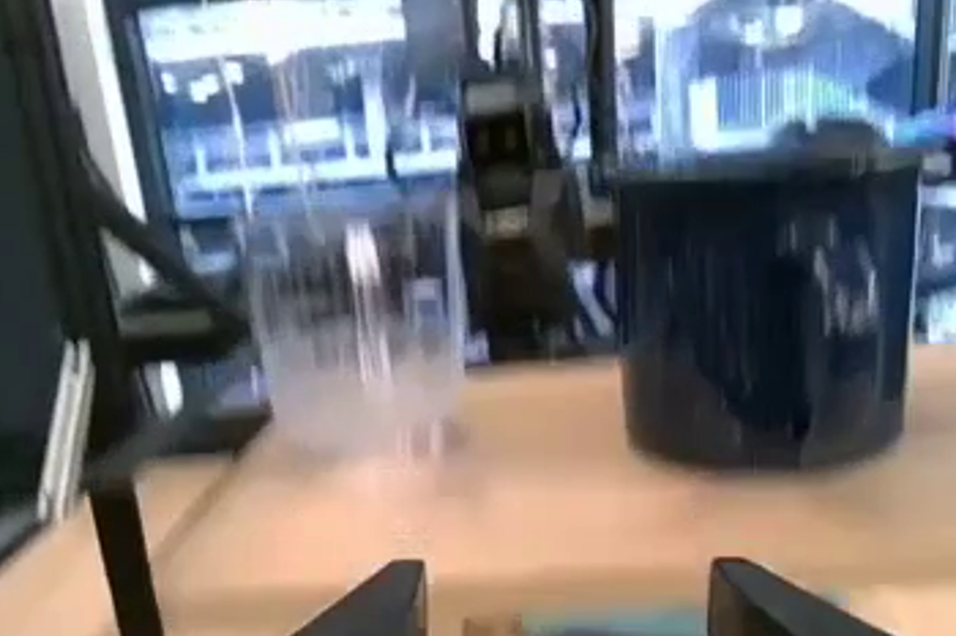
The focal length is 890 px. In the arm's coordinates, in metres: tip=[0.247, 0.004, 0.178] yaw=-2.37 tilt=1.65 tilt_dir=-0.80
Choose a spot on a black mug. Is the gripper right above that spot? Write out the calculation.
Black mug: pixel (766, 241)
Going straight down, the gripper lands: below the picture
Error right in the picture ~ 0.062 m
Error up in the picture ~ 0.136 m
Picture right, in the arm's axes = (cos(yaw), sin(yaw)) = (cos(-2.37), sin(-2.37)) = (-0.717, -0.697)
Picture up, in the arm's axes = (-sin(yaw), cos(yaw)) = (0.697, -0.717)
Move = error right * picture right + error up * picture up = 0.062 * (-0.717, -0.697) + 0.136 * (0.697, -0.717) = (0.050, -0.141) m
Target = tip + move = (0.247, 0.004) + (0.050, -0.141) = (0.297, -0.137) m
Length of the move = sqrt(0.050**2 + (-0.141)**2) = 0.150 m
Lined up (within 0.02 m)? 0.150 >= 0.02, so no
